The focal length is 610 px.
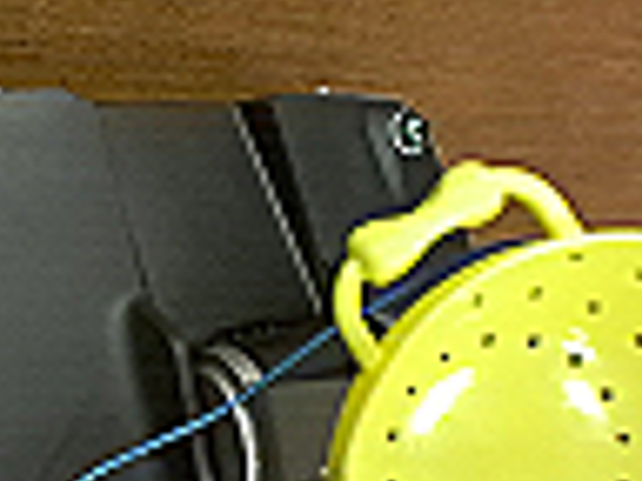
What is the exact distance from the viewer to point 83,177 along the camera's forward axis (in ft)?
1.528

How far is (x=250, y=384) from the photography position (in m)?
0.389

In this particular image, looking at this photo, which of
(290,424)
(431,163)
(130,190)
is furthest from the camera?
(431,163)

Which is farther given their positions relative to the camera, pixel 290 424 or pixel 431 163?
pixel 431 163

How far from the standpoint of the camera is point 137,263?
0.464m

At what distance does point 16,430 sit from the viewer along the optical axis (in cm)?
38.0

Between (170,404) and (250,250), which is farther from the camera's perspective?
(250,250)

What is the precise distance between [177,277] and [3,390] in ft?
0.590

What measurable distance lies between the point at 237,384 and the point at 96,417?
0.357 feet

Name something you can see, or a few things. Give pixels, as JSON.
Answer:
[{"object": "yellow perforated bowl", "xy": [571, 384]}]

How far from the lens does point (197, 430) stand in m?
0.406

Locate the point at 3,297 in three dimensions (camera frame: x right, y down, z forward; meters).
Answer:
(-0.225, 0.040, 0.402)

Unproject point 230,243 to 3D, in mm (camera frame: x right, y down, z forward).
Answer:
(-87, 3, 576)

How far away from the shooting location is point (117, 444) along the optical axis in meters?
0.411

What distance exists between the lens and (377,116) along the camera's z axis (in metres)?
0.717

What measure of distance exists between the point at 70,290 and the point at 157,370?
8.9 centimetres

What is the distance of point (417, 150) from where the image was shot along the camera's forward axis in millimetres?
734

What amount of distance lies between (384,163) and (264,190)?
0.150 meters
